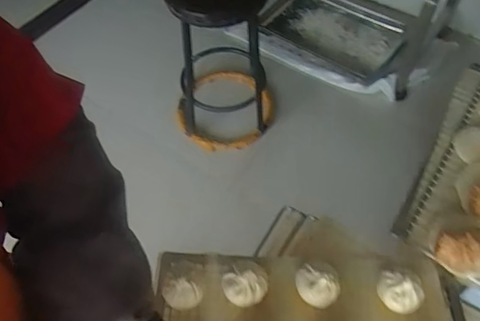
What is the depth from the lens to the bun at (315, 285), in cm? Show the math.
Edges: (318, 261), (318, 308)
Real size across the view ≈ 6.1 cm
Size in the image = 308 − 261 = 47 px
Focal length ≈ 450 px
Depth = focal length × real size ÷ size in the image = 450 × 6.1 ÷ 47 = 58.4 cm
